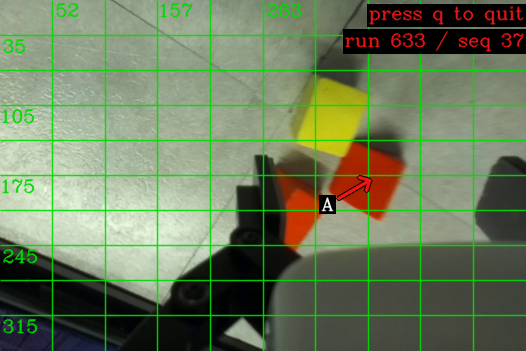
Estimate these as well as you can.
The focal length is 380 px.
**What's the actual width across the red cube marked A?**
Looks like 1.6in.

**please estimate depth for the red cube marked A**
Looks like 9.5in.

